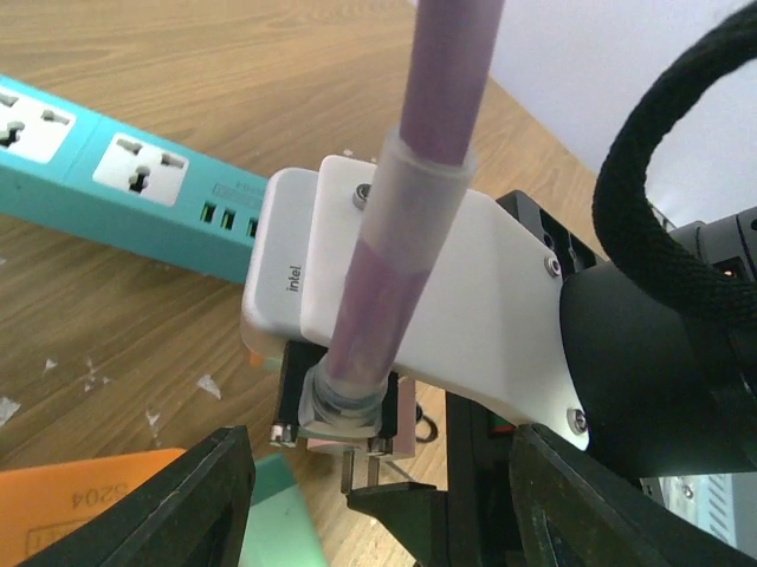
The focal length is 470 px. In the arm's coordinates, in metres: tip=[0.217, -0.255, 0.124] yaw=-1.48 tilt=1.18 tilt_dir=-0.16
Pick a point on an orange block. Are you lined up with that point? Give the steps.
Orange block: pixel (49, 501)
Where the gripper would land if lowered straight down: (260, 523)
Offset right in the image ≈ -0.059 m
Offset up in the image ≈ 0.001 m
Image right, in the arm's axes = (cos(yaw), sin(yaw)) = (cos(-1.48), sin(-1.48)) = (0.091, -0.996)
Image up, in the arm's axes = (-sin(yaw), cos(yaw)) = (0.996, 0.091)
Move = offset right × image right + offset up × image up = -0.059 × (0.091, -0.996) + 0.001 × (0.996, 0.091) = (-0.004, 0.059) m
Goal = tip + move = (0.217, -0.255) + (-0.004, 0.059) = (0.213, -0.196) m
Distance to move = √((-0.004)² + 0.059²) = 0.059 m
Lined up (within 0.02 m)? 0.059 ≥ 0.02, so no
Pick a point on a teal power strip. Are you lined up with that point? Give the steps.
Teal power strip: pixel (83, 174)
Where the gripper would land if lowered straight down: (260, 523)
Offset right in the image ≈ -0.093 m
Offset up in the image ≈ 0.126 m
Image right, in the arm's axes = (cos(yaw), sin(yaw)) = (cos(-1.48), sin(-1.48)) = (0.091, -0.996)
Image up, in the arm's axes = (-sin(yaw), cos(yaw)) = (0.996, 0.091)
Move = offset right × image right + offset up × image up = -0.093 × (0.091, -0.996) + 0.126 × (0.996, 0.091) = (0.117, 0.104) m
Goal = tip + move = (0.217, -0.255) + (0.117, 0.104) = (0.334, -0.151) m
Distance to move = √(0.117² + 0.104²) = 0.157 m
Lined up (within 0.02 m)? 0.157 ≥ 0.02, so no
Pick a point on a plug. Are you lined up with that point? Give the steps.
Plug: pixel (137, 168)
Where the gripper would land if lowered straight down: (260, 523)
Offset right in the image ≈ -0.077 m
Offset up in the image ≈ 0.141 m
Image right, in the arm's axes = (cos(yaw), sin(yaw)) = (cos(-1.48), sin(-1.48)) = (0.091, -0.996)
Image up, in the arm's axes = (-sin(yaw), cos(yaw)) = (0.996, 0.091)
Move = offset right × image right + offset up × image up = -0.077 × (0.091, -0.996) + 0.141 × (0.996, 0.091) = (0.133, 0.090) m
Goal = tip + move = (0.217, -0.255) + (0.133, 0.090) = (0.350, -0.165) m
Distance to move = √(0.133² + 0.090²) = 0.161 m
Lined up (within 0.02 m)? 0.161 ≥ 0.02, so no
